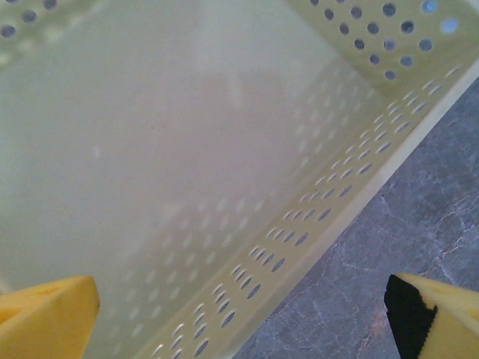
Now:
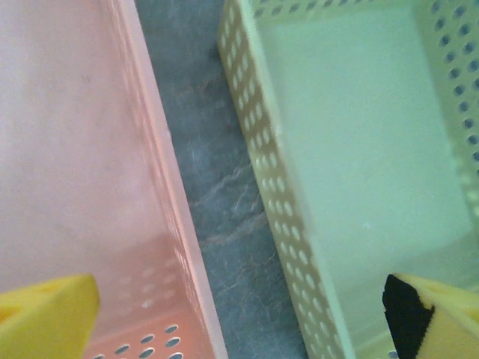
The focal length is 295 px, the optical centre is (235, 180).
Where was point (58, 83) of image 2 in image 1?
out of view
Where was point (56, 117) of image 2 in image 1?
out of view
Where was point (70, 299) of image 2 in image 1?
on the gripper
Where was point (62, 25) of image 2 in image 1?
out of view
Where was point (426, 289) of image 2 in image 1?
on the gripper
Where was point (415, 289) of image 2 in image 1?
on the gripper
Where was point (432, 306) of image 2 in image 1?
on the gripper
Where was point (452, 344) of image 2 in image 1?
on the gripper
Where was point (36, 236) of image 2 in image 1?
out of view
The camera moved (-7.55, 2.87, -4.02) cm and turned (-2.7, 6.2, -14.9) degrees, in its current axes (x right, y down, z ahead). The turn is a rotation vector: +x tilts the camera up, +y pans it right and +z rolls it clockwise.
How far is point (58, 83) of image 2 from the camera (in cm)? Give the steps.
Match in image 1: out of view, so can't triangulate
Depth ≈ 18.9 cm
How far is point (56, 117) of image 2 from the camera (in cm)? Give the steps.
Match in image 1: out of view, so can't triangulate
Depth ≈ 18.8 cm
